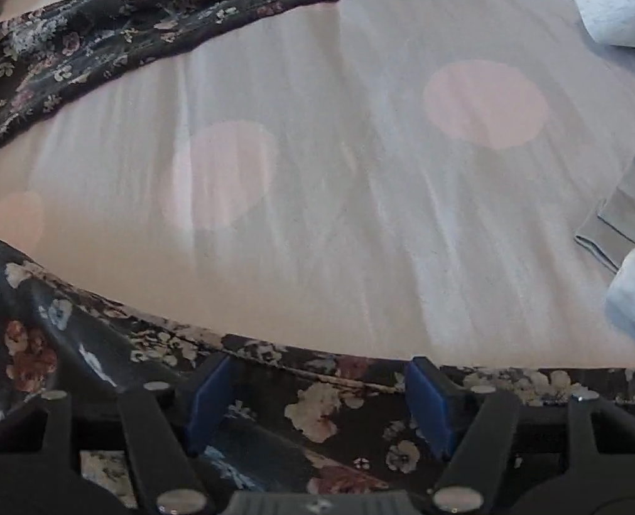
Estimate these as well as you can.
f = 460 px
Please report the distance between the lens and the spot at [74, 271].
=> Approximately 0.235 m.
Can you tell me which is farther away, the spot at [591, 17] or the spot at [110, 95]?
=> The spot at [110, 95].
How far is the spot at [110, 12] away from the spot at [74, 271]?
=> Approximately 0.247 m.
